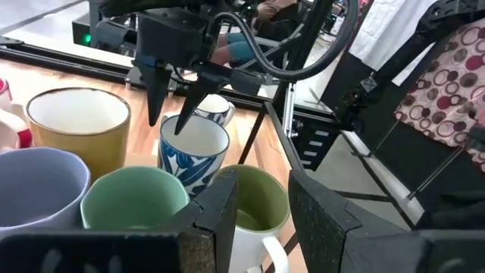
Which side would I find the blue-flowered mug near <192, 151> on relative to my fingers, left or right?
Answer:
Left.
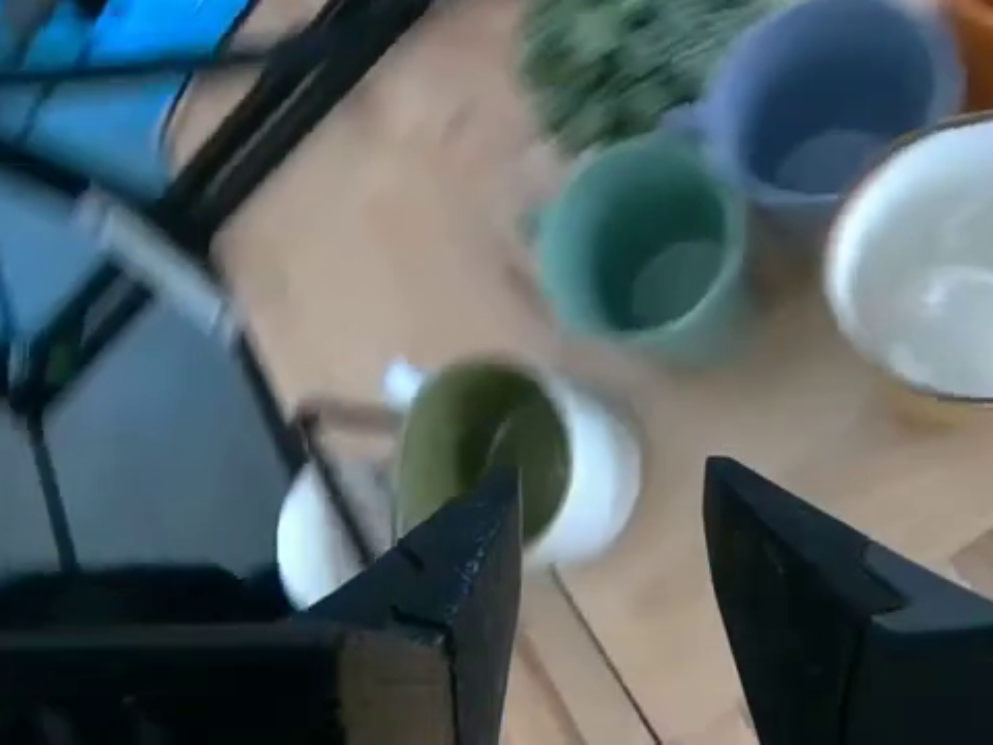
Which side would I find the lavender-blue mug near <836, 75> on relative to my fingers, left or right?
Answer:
Right.
